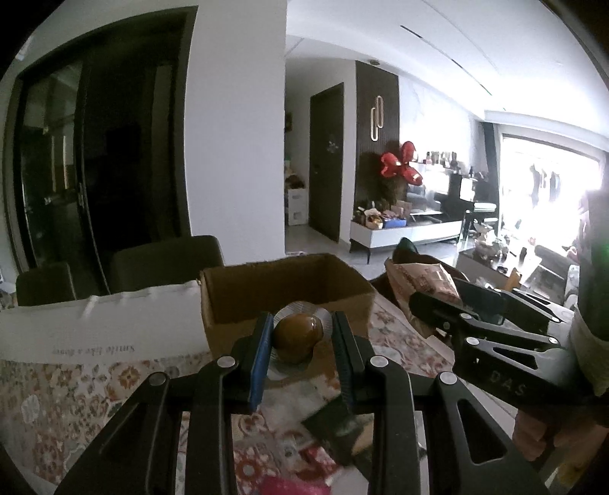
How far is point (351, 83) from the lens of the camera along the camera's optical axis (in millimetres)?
2077

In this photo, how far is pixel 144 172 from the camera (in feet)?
3.798

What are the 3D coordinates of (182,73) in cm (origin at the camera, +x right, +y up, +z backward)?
(-67.3, 104.2, -87.4)

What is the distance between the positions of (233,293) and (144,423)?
0.354 meters

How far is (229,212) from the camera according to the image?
133.9cm

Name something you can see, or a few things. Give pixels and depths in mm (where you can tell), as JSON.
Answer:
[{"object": "open cardboard box", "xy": [244, 305], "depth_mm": 406}, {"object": "white box", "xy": [95, 328]}, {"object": "table", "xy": [158, 387], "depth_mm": 58}, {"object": "clear wrapper", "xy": [298, 337]}, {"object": "patterned cloth", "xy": [76, 400]}]

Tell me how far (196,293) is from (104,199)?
1.204 metres

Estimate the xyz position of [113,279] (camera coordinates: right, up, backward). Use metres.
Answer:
(-0.579, -0.063, -0.547)

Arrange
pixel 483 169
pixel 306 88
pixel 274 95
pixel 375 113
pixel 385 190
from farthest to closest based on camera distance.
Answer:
pixel 483 169 > pixel 306 88 > pixel 385 190 > pixel 375 113 > pixel 274 95

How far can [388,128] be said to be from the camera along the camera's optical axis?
2.352m

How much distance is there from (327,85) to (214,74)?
2160mm

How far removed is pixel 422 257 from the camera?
653 mm

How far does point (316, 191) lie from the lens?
3.408 meters

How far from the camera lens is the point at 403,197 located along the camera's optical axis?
8.607 feet

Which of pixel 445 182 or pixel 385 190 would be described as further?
pixel 445 182

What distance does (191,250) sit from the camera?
0.655 m

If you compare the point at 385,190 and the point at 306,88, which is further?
the point at 306,88

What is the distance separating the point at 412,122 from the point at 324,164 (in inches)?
54.37
